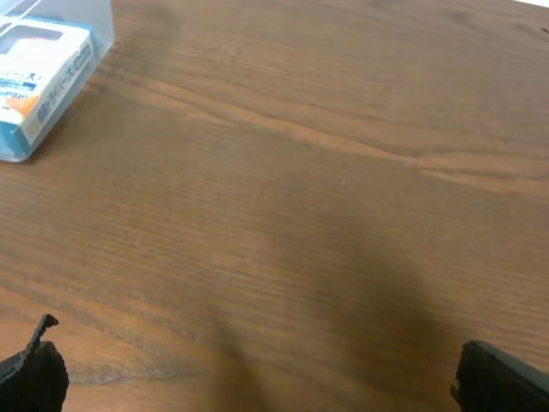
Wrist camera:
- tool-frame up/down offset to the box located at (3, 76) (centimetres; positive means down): -4.9
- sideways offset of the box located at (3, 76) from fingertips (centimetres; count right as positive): -17.5
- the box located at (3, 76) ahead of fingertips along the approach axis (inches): 8.7
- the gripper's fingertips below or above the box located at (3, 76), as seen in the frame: below
